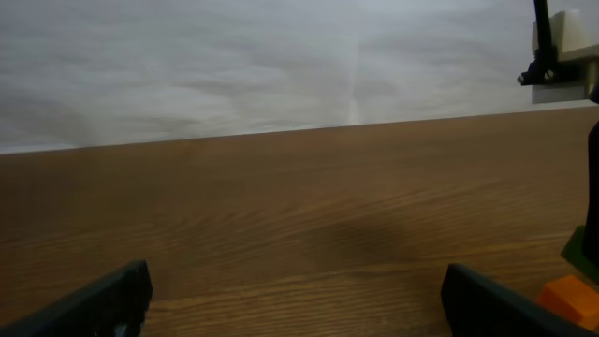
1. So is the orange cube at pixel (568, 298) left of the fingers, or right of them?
right
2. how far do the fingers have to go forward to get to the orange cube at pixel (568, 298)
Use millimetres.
87
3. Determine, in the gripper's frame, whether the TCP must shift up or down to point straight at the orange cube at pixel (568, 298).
down
